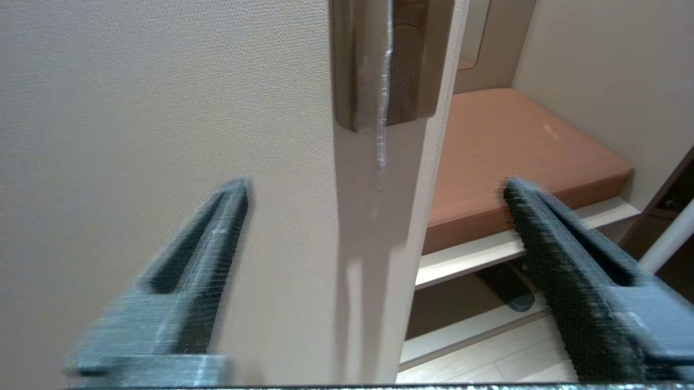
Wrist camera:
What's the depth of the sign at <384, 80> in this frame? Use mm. 230 millimetres
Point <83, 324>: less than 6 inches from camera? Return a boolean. false
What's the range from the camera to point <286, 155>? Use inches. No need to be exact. 11 inches
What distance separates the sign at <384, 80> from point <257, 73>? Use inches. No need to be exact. 3 inches
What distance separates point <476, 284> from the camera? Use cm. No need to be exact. 105 centimetres
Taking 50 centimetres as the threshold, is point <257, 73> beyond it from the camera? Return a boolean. false
